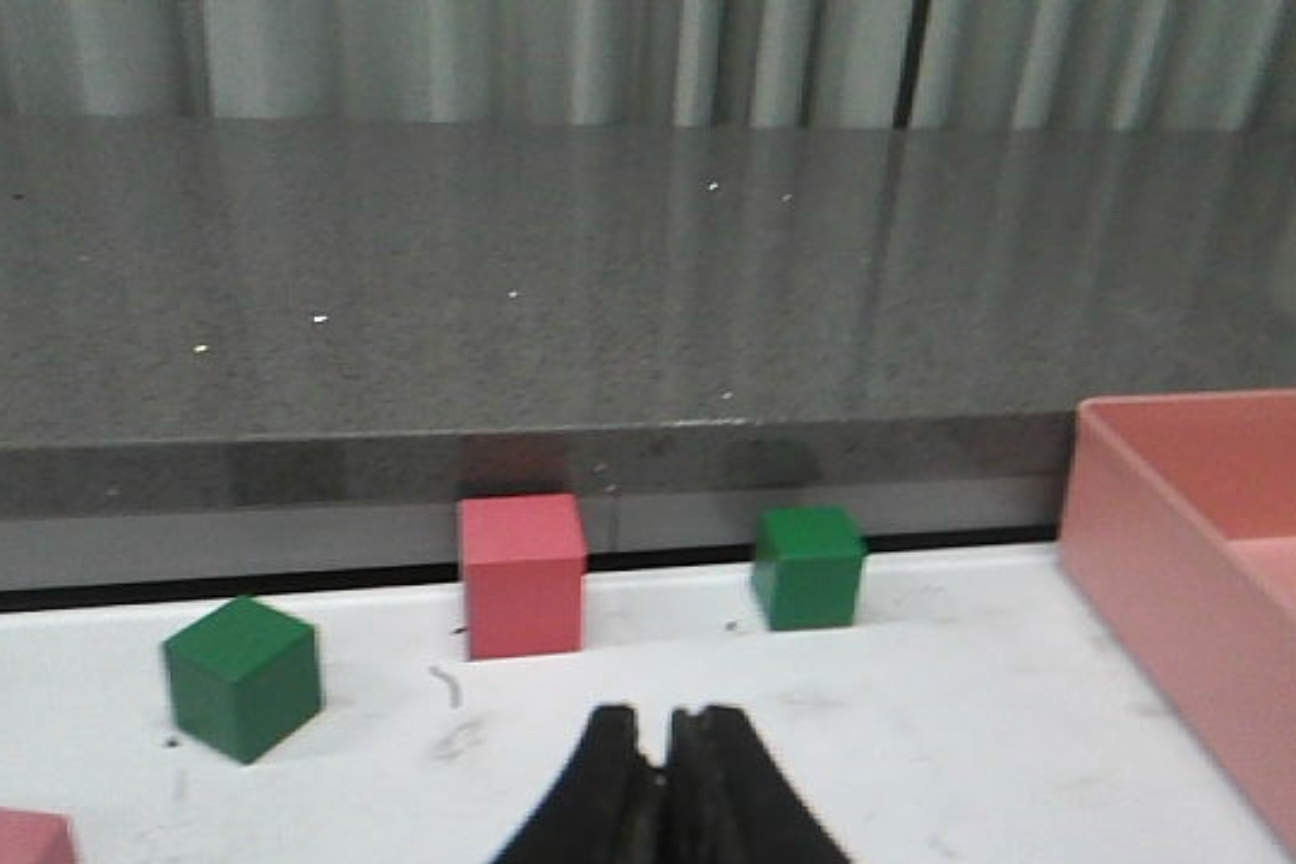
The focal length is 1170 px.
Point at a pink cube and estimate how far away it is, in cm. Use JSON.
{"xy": [522, 541], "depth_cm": 58.7}
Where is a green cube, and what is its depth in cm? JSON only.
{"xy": [243, 682], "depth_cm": 50.7}
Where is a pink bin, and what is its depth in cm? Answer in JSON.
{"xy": [1258, 534], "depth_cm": 74.0}
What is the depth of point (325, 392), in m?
0.632
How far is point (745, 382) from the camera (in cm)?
67.8
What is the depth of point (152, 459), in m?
0.583
